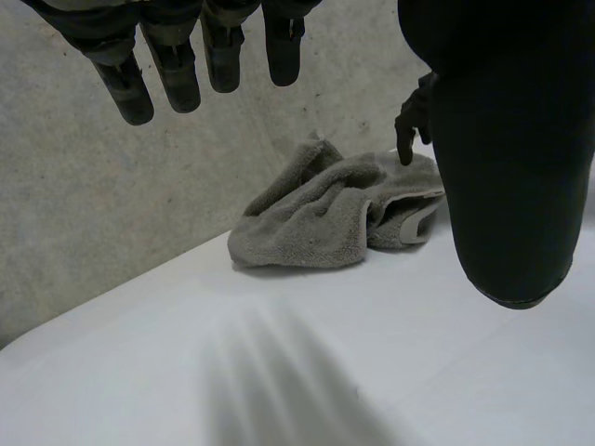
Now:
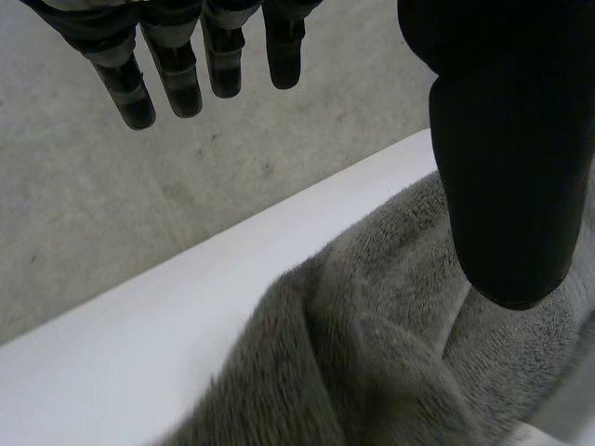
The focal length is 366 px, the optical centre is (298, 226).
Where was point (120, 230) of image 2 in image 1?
[237, 179]
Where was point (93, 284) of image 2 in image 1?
[214, 225]
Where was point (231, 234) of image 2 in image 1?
hidden
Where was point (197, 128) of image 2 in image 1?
[303, 87]
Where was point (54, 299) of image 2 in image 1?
[184, 236]
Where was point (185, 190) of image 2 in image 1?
[291, 144]
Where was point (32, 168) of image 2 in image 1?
[171, 121]
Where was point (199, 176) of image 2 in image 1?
[303, 131]
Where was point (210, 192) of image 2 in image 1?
hidden
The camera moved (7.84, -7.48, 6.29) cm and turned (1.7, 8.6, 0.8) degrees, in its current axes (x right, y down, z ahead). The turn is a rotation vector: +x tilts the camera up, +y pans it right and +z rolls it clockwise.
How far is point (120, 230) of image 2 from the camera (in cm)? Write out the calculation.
Match in image 1: (237, 179)
Lens distortion: small
Corrected for the turn = (237, 179) rotated by (-1.7, -8.6, -0.8) degrees = (178, 190)
Shift in x = 178 - 120 = 58 px
Pixels from centre = 178 - 298 = -120 px
Depth = (focal length * move right - pixels from centre * move ahead) / shift = (366 * 7.84 - (-120) * 6.29) / 58 = (2869.44 - (-754.8)) / 58 = 3624.24 / 58 = 62.5 cm
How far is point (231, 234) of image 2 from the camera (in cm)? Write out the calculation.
Match in image 1: hidden, so can't triangulate
Depth ≈ 67.7 cm
